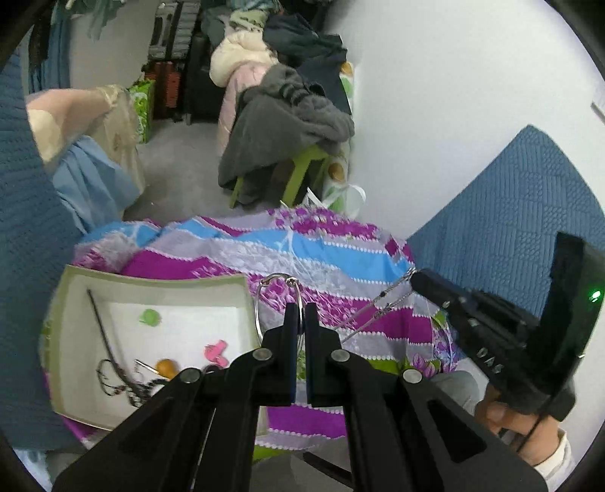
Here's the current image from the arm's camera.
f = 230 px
**Estimate the camera's range to the orange bead. (in centimeters) Leave out the unit.**
23

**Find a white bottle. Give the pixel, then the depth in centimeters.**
Not in this picture.

**Tell me the distance from the viewpoint to the point at [380, 324]. (in centimeters) Leave out the unit.**
41

**Camera distance of the point at [354, 276] (centimeters)? Leave out the unit.**
46

